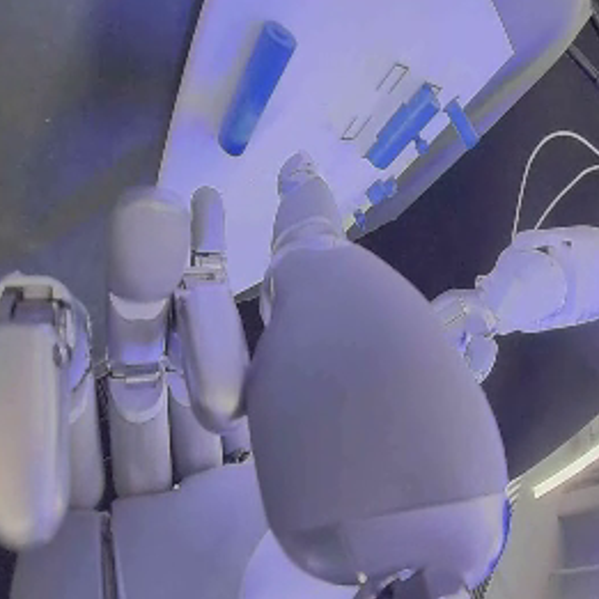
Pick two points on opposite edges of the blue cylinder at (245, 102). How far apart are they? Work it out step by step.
Real size ~ 4.8 cm
Edge pixels: (223, 148), (283, 27)
Size in pixels = sqrt((283 - 223)**2 + (148 - 27)**2) = 135 px
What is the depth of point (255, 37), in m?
0.105
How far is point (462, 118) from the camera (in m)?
0.256
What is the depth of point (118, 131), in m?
0.110
